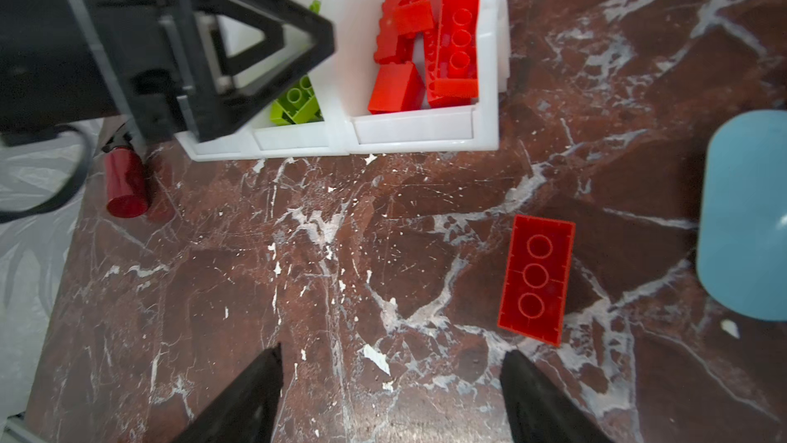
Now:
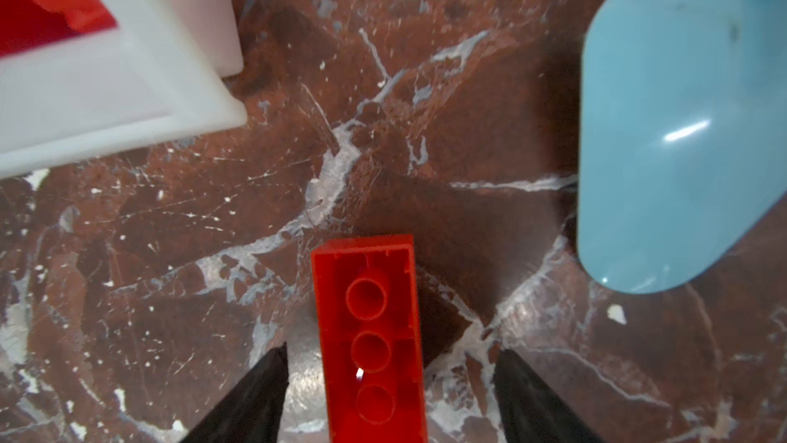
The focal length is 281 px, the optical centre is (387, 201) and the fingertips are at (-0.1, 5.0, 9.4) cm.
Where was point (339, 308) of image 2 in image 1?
[522, 247]
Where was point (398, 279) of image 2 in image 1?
[561, 240]
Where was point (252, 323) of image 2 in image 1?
[453, 256]
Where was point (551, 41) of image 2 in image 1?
[694, 140]
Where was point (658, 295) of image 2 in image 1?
[773, 324]
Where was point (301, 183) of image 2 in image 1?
[505, 189]
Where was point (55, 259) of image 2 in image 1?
[364, 197]
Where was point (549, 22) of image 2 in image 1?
[694, 129]
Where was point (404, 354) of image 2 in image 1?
[555, 282]
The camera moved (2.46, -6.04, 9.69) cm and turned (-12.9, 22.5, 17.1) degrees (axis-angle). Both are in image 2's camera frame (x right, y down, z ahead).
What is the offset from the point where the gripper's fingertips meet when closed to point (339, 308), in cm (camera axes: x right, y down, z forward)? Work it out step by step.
Match in image 1: (522, 247)
Lens distortion: small
Corrected for the turn = (522, 247) rotated by (12.9, -22.5, -17.1) degrees = (401, 160)
Parallax in y = 160 - 308 = -148 px
Pixels from centre = 160 - 201 = -41 px
Depth = (focal length · move down - pixels from centre · move ahead) / parallax = (281 · (-6.04) - (-41) · 9.69) / (-148) = (-1697.24 - (-397.29)) / (-148) = -1299.95 / (-148) = 8.8 cm
Right of the camera ≈ -1.5 cm
Down from the camera ≈ 3.1 cm
Offset = (right, down, depth) - fingertips = (-1.5, 3.1, 8.8) - (-0.1, 5.0, 9.4) = (-1.4, -1.9, -0.6) cm
Between the fingers? no
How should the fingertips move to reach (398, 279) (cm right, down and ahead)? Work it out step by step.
Match in image 1: (561, 240)
Lens distortion: small
Corrected for the turn = (561, 240) rotated by (12.9, -22.5, -17.1) degrees = (429, 145)
Parallax in y = 145 - 279 = -134 px
Pixels from centre = 145 - 201 = -56 px
Depth = (focal length · move down - pixels from centre · move ahead) / parallax = (281 · (-6.04) - (-56) · 9.69) / (-134) = (-1697.24 - (-542.64)) / (-134) = -1154.6 / (-134) = 8.6 cm
Right of the camera ≈ 0.3 cm
Down from the camera ≈ 2.2 cm
Offset = (right, down, depth) - fingertips = (0.3, 2.2, 8.6) - (-0.1, 5.0, 9.4) = (0.4, -2.8, -0.8) cm
Between the fingers? no
